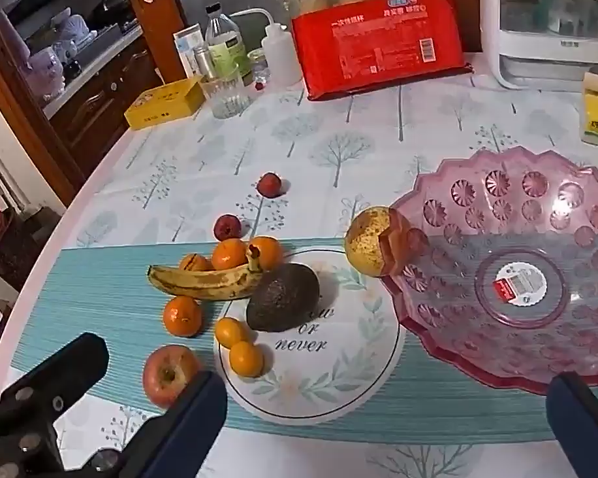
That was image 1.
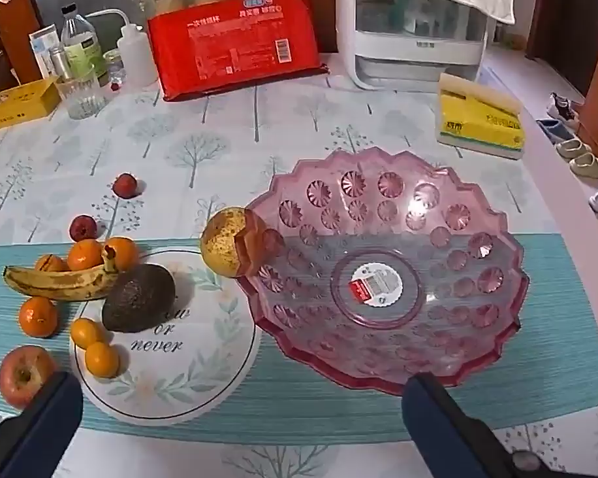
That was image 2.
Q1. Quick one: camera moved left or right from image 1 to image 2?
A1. Right.

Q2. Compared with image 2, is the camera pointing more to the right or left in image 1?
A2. Left.

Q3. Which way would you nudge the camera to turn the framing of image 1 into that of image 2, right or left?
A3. Right.

